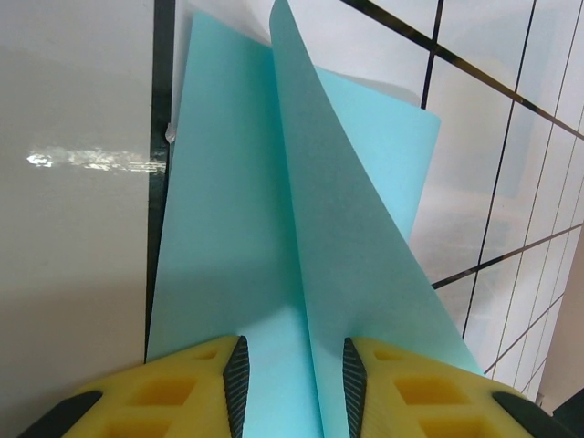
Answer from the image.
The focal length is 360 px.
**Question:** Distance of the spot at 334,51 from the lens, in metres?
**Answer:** 0.096m

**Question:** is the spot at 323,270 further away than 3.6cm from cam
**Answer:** yes

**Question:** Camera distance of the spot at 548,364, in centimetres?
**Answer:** 59.7cm

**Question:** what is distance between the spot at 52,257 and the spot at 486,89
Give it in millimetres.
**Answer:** 186mm

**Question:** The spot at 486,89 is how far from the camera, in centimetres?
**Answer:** 17.0cm

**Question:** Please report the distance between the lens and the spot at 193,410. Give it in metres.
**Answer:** 0.058m

